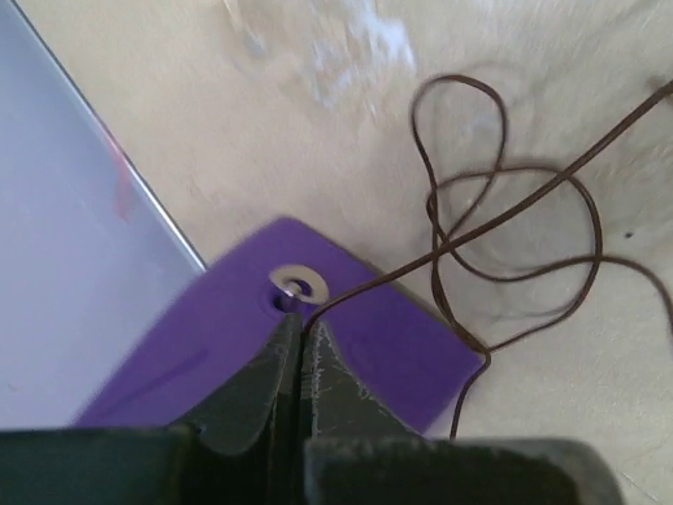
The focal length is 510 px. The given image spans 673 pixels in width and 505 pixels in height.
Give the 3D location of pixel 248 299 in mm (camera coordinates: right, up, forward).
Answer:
(-31, -16, 178)

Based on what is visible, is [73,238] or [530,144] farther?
[73,238]

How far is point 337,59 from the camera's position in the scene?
16.6 cm

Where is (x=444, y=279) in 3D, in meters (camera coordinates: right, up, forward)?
(0.040, -0.010, 0.187)

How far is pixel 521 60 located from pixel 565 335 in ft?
0.300

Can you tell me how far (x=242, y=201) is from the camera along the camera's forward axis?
0.226 m

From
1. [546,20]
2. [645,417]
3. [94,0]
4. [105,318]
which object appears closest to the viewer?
[546,20]

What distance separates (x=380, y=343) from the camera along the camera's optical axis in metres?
0.178

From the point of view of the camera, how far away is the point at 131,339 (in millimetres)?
290

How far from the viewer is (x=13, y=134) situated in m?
0.283

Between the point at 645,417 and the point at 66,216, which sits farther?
the point at 66,216

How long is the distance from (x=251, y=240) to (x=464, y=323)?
0.087 m

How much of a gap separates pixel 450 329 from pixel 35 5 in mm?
243

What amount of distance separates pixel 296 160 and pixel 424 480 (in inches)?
6.85

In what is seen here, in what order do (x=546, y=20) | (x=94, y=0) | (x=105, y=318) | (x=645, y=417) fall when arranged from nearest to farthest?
(x=546, y=20), (x=645, y=417), (x=94, y=0), (x=105, y=318)

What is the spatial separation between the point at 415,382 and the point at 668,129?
0.104 m

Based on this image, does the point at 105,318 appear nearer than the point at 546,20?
No

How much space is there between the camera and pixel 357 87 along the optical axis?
0.167 metres

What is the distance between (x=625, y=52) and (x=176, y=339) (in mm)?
150

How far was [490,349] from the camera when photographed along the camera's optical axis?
0.626 ft

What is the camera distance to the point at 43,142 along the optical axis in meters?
0.292

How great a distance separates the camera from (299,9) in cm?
16.5

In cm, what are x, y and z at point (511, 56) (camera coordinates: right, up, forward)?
(4.8, 5.4, 13.7)
